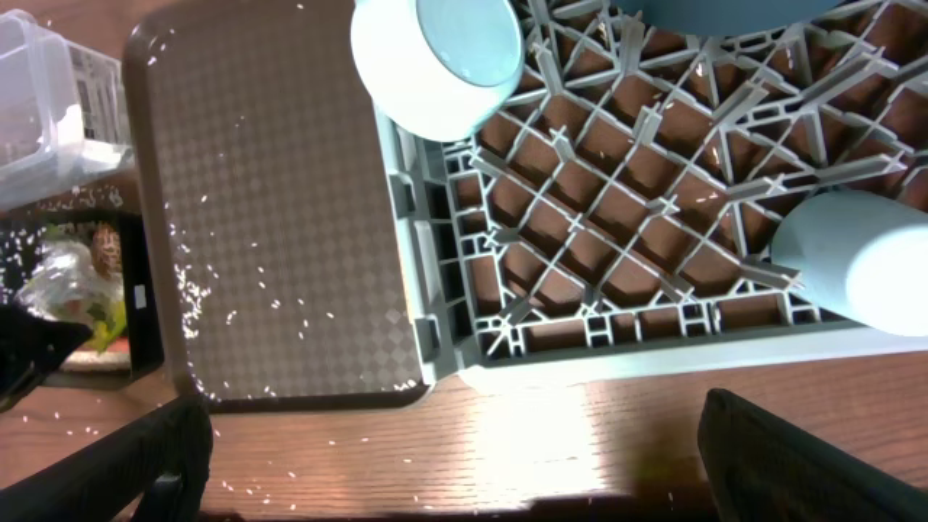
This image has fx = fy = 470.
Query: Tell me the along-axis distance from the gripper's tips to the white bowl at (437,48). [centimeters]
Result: Looking down the gripper's axis, the fingertips are behind the white bowl at (437,48) by 23.0 cm.
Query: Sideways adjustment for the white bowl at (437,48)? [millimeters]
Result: The lateral offset of the white bowl at (437,48) from the gripper fingertips is 15 mm to the left.
